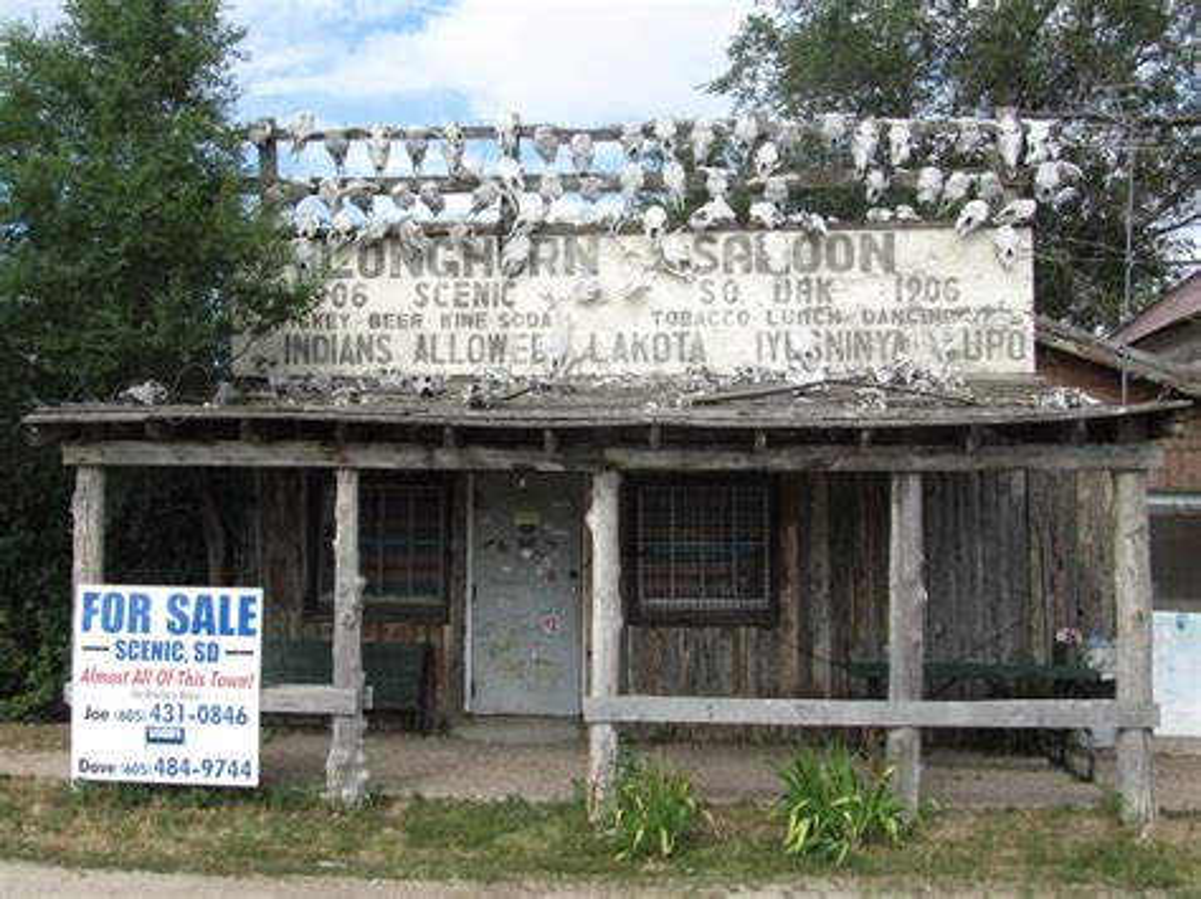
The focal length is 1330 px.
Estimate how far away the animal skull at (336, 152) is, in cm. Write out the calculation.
Opposite edges: (325, 133), (343, 171)
Real span ≈ 35.5 cm
Span in pixels = √((343 - 325)² + (171 - 133)²) = 42 px
Distance from the camera = focal length · real span / span in pixels = 1330 · 35.5 / 42 = 1124.2 cm
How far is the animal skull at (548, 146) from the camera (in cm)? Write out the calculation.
Opposite edges: (546, 125), (546, 164)
Real span ≈ 32.6 cm
Span in pixels = 164 - 125 = 39 px
Distance from the camera = focal length · real span / span in pixels = 1330 · 32.6 / 39 = 1111.7 cm
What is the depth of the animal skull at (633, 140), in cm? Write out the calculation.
Opposite edges: (632, 124), (632, 161)
Real span ≈ 31.2 cm
Span in pixels = 161 - 124 = 37 px
Distance from the camera = focal length · real span / span in pixels = 1330 · 31.2 / 37 = 1121.5 cm
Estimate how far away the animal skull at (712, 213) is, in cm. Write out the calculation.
Opposite edges: (688, 222), (735, 211)
Real span ≈ 39.2 cm
Span in pixels = √((735 - 688)² + (222 - 211)²) = 48 px
Distance from the camera = focal length · real span / span in pixels = 1330 · 39.2 / 48 = 1086.2 cm
